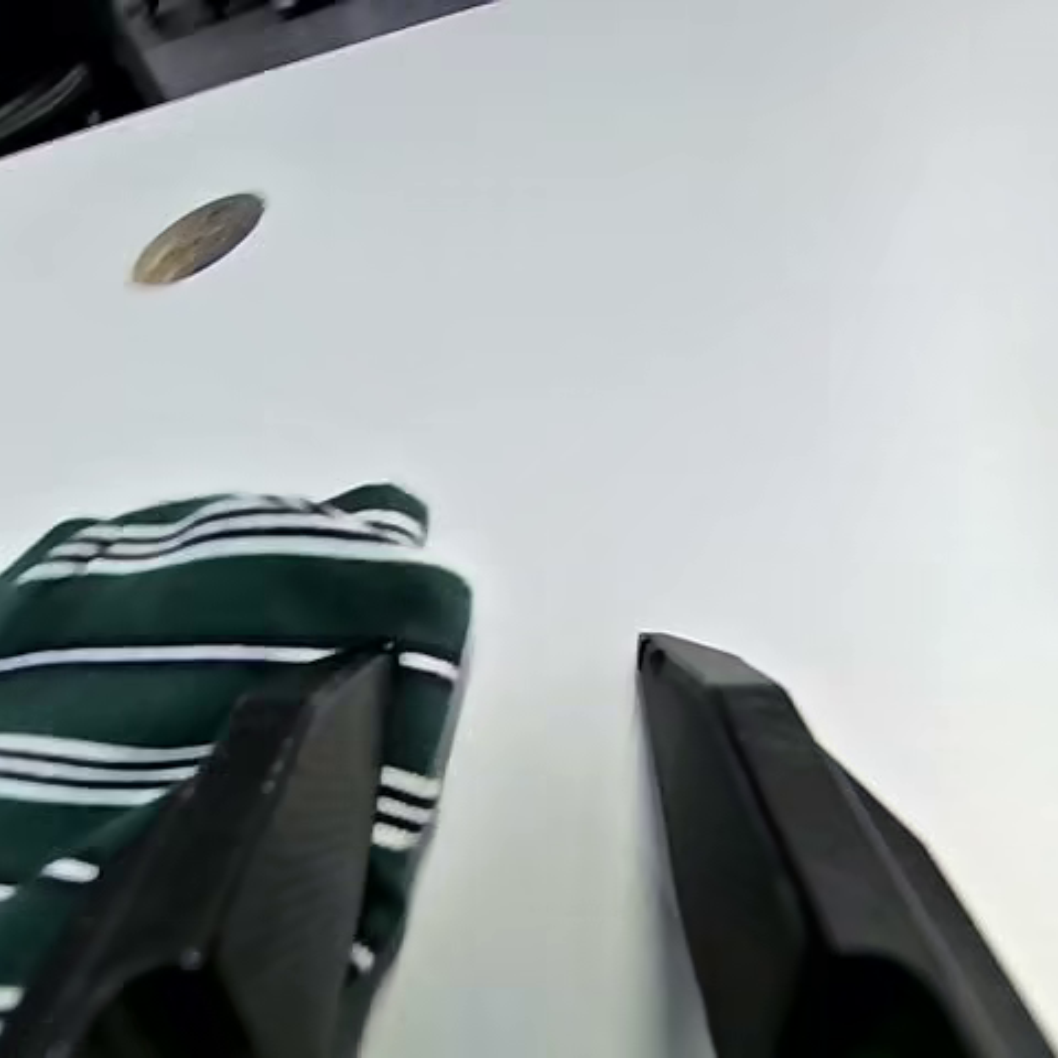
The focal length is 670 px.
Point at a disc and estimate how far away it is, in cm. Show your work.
Position in the image: (195, 234)
Edge pixels: (134, 282), (261, 198)
Size in pixels = sqrt((261 - 134)^2 + (282 - 198)^2) = 152 px
Actual size: about 5.5 cm
Distance from the camera = focal length * actual size / size in pixels = 670 * 5.5 / 152 = 24.2 cm
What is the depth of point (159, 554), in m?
0.129
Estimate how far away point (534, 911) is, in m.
0.092
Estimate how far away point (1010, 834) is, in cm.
8.7
